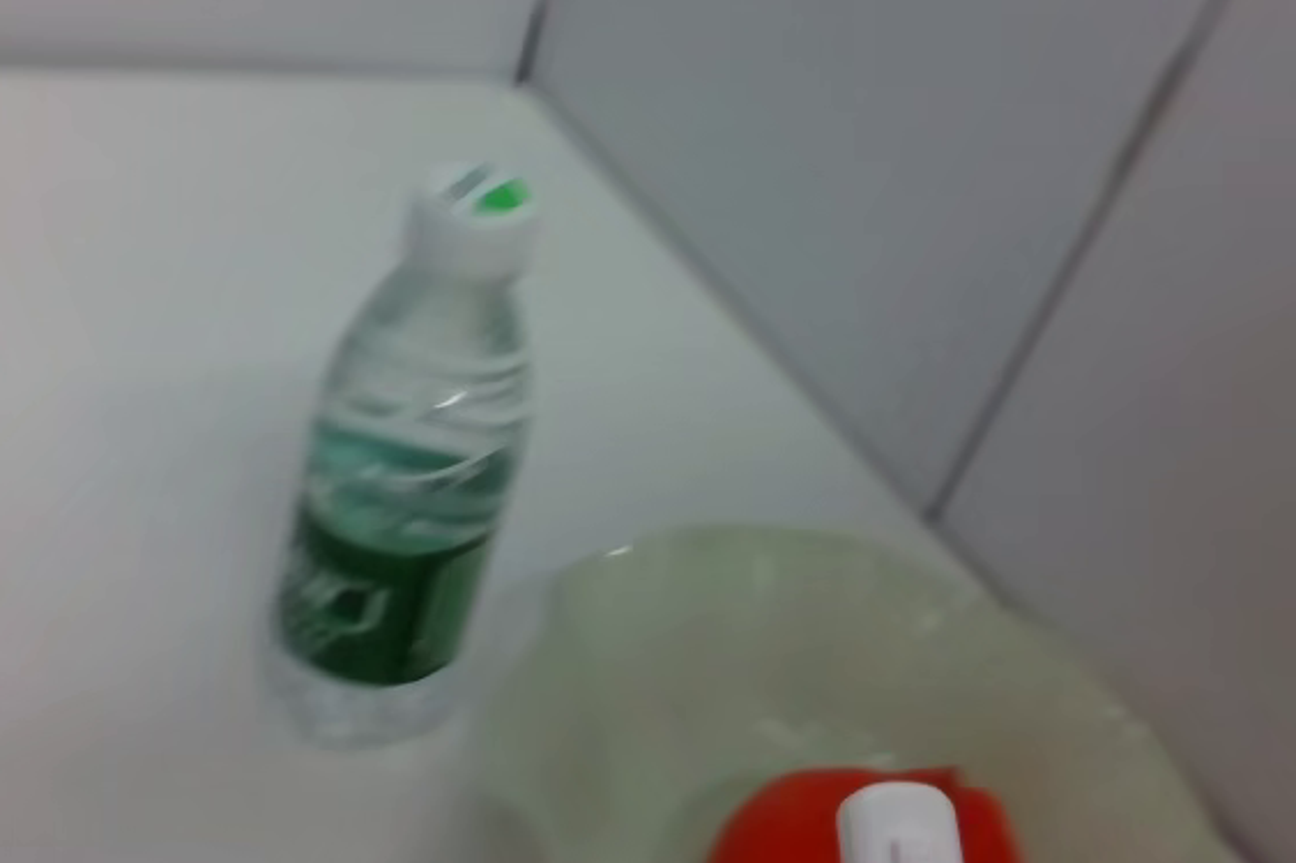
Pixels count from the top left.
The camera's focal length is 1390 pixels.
Find the depth of the bottle near (410,486). Tell me briefly. It's 14.6 inches away.
How wide is the bottle near (410,486), so I know how far to open the claw? Tell me briefly. Approximately 2.2 inches.
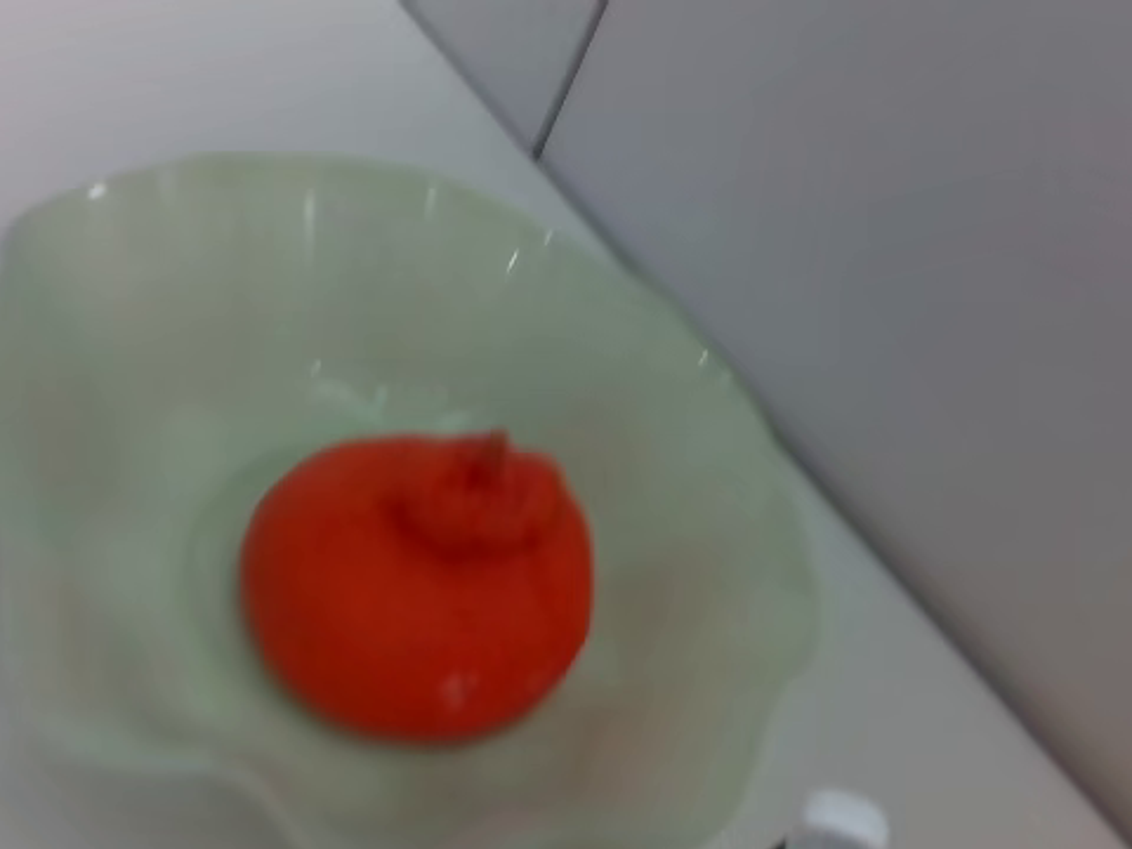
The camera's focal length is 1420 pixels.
Find the depth of the orange near (418,583). Tell me briefly. It's 13.2 inches away.
How wide is the orange near (418,583), so I know how far to open the claw? Tell me briefly. Approximately 3.4 inches.
